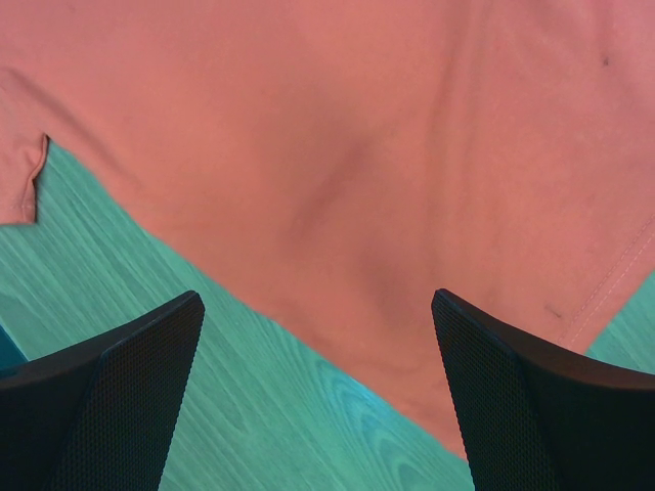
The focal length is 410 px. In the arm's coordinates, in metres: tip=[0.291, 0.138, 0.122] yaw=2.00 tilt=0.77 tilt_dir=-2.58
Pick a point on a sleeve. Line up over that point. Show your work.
Sleeve: pixel (24, 143)
Going straight down, the gripper lands at: (343, 260)
Gap right in the picture ≈ -0.221 m
Gap up in the picture ≈ 0.080 m
Picture right, in the arm's axes = (cos(yaw), sin(yaw)) = (cos(2.00), sin(2.00)) = (-0.416, 0.909)
Picture up, in the arm's axes = (-sin(yaw), cos(yaw)) = (-0.909, -0.416)
Move = gap right · picture right + gap up · picture up = -0.221 · (-0.416, 0.909) + 0.080 · (-0.909, -0.416) = (0.019, -0.234) m
Target = tip + move = (0.291, 0.138) + (0.019, -0.234) = (0.310, -0.096) m
Distance to move = √(0.019² + (-0.234)²) = 0.235 m
Already lined up (within 0.02 m)? 0.235 ≥ 0.02, so no
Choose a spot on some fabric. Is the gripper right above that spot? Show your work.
Fabric: pixel (349, 159)
Going straight down, the gripper lands at: (343, 260)
Gap right in the picture ≈ 0.005 m
Gap up in the picture ≈ 0.063 m
Picture right, in the arm's axes = (cos(yaw), sin(yaw)) = (cos(2.00), sin(2.00)) = (-0.416, 0.909)
Picture up, in the arm's axes = (-sin(yaw), cos(yaw)) = (-0.909, -0.416)
Move = gap right · picture right + gap up · picture up = 0.005 · (-0.416, 0.909) + 0.063 · (-0.909, -0.416) = (-0.059, -0.022) m
Target = tip + move = (0.291, 0.138) + (-0.059, -0.022) = (0.232, 0.116) m
Distance to move = √((-0.059)² + (-0.022)²) = 0.063 m
Lined up (within 0.02 m)? 0.063 ≥ 0.02, so no
